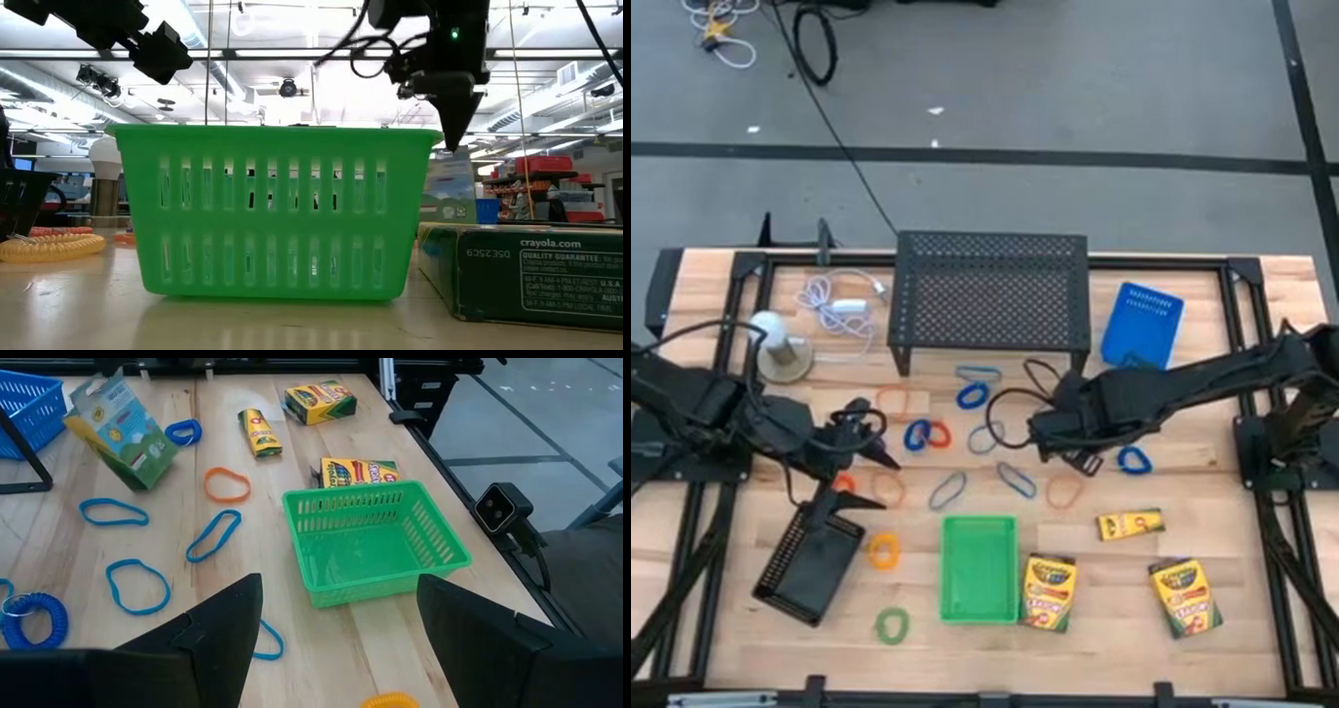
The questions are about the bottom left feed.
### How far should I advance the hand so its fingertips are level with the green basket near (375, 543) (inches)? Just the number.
9.1

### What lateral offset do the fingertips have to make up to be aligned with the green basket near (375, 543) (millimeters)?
57 right

